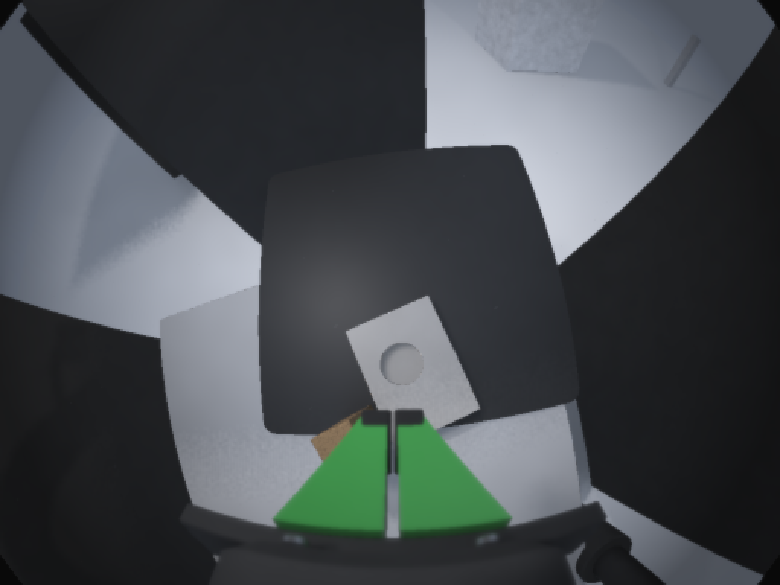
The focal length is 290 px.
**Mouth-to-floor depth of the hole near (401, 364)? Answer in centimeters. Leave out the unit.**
1.3

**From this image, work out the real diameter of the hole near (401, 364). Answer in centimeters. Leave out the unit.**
4.7

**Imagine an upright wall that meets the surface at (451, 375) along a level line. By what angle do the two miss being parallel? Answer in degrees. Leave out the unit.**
90

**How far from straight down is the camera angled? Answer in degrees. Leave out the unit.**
16

